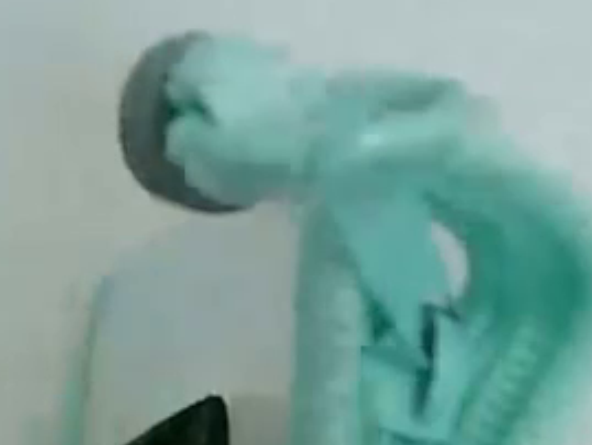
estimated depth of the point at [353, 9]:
11 inches
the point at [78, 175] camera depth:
11 inches
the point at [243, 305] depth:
10 inches
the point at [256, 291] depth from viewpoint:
10 inches
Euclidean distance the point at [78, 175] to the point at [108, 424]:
3 inches
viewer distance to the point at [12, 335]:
11 inches
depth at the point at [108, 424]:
10 inches
